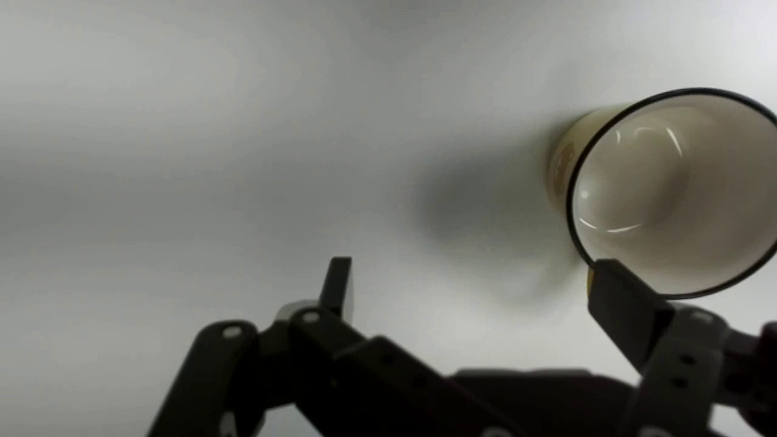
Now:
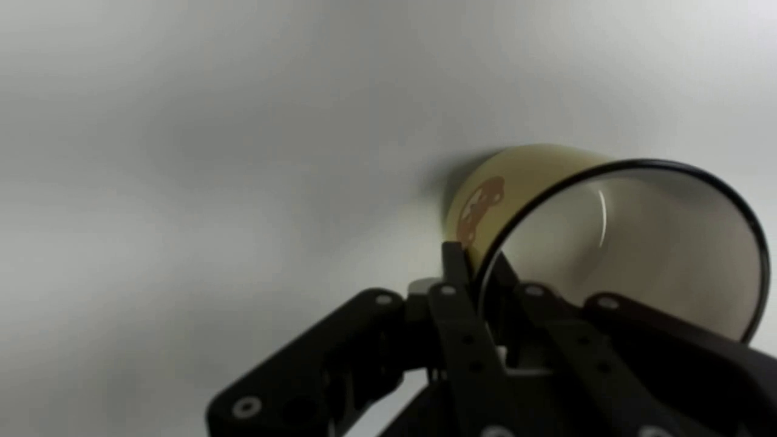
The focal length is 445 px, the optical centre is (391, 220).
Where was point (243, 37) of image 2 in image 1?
[270, 202]
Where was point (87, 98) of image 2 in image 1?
[178, 235]
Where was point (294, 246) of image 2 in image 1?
hidden
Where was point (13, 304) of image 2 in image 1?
[123, 361]
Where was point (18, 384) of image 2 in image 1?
[121, 415]
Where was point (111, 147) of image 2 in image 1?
[190, 264]
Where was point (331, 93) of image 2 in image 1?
[323, 235]
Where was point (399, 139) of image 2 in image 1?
[367, 264]
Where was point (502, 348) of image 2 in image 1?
on the gripper
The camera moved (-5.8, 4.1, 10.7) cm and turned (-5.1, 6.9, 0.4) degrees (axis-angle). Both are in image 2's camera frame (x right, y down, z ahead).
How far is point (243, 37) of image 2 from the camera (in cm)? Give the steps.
Match in image 1: (270, 202)
Lens distortion: small
With the camera's turn undone = (270, 202) rotated by (5.1, -6.9, -0.4) degrees = (209, 162)
Parallax in y = 162 - 37 = 125 px
Pixels from centre = 162 - 220 = -58 px
Depth = (focal length * move down - pixels from centre * move ahead) / parallax = (445 * 4.1 - (-58) * 10.7) / 125 = (1824.5 - (-620.6)) / 125 = 2445.1 / 125 = 19.6 cm
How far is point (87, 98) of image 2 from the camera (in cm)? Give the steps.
Match in image 1: (178, 235)
Lens distortion: small
With the camera's turn undone = (178, 235) rotated by (5.1, -6.9, -0.4) degrees = (107, 197)
Parallax in y = 197 - 98 = 99 px
Pixels from centre = 197 - 220 = -23 px
Depth = (focal length * move down - pixels from centre * move ahead) / parallax = (445 * 4.1 - (-23) * 10.7) / 99 = (1824.5 - (-246.1)) / 99 = 2070.6 / 99 = 20.9 cm
